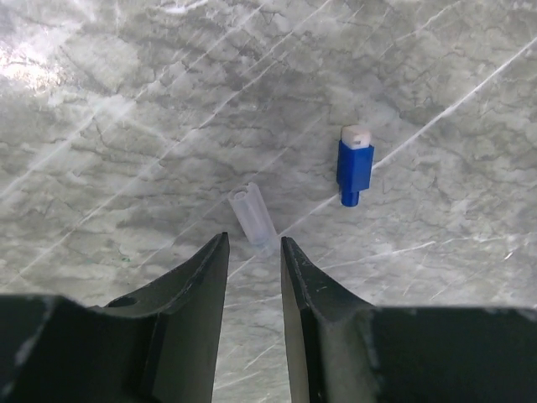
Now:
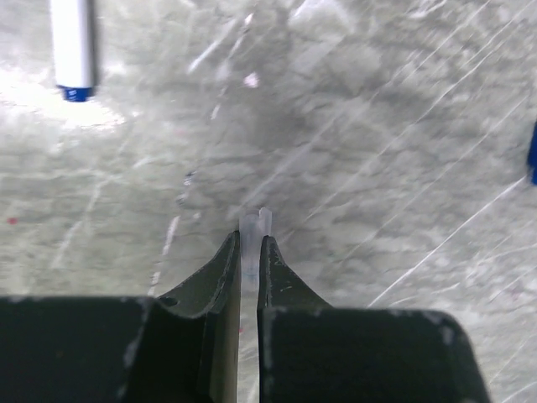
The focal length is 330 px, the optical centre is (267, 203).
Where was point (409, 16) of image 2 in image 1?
[165, 10]
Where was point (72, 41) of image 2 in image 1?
out of view
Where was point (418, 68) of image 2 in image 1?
[188, 70]
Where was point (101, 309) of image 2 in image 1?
on the gripper
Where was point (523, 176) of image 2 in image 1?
[336, 193]
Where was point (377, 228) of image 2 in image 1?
[175, 235]
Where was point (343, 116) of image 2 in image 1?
[104, 114]
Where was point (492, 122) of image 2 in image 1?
[290, 135]
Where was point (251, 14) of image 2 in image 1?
out of view
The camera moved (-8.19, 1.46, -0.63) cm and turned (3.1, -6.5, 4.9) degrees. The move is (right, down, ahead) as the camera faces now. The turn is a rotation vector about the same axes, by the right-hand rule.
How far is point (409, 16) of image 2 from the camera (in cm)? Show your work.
Same point in image 1: (165, 10)
Lens distortion: small
With the camera's turn undone = (165, 10) rotated by (-3.1, 6.5, -4.9) degrees = (193, 46)
Parallax in x = 193 - 409 = -216 px
Pixels from centre = 193 - 267 = -74 px
Depth = (focal length * move right - pixels from centre * move ahead) / parallax = (330 * (-8.19) - (-74) * (-0.63)) / (-216) = (-2702.7 - 46.62) / (-216) = -2749.32 / (-216) = 12.7 cm
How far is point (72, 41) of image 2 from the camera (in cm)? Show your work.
Same point in image 1: out of view, so can't triangulate
Depth: about 10.1 cm
